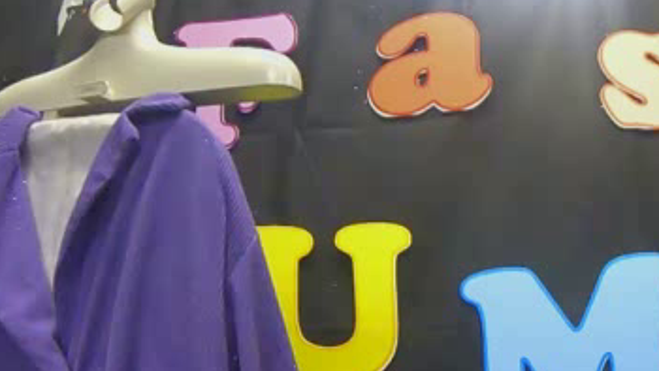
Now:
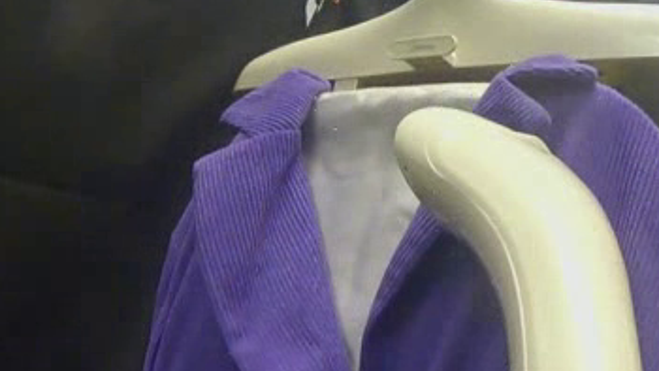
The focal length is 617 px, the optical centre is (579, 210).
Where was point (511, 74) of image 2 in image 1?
[131, 109]
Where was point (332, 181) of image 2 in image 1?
[39, 183]
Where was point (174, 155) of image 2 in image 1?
out of view
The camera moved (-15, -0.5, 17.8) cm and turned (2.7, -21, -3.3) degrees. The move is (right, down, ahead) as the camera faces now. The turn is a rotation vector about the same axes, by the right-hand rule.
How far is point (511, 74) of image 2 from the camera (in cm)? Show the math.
Match in image 1: (131, 109)
Lens distortion: too large to triangulate
Estimated depth ≈ 31.3 cm
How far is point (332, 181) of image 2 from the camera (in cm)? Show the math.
Match in image 1: (39, 183)
Lens distortion: too large to triangulate
Estimated depth ≈ 34.3 cm
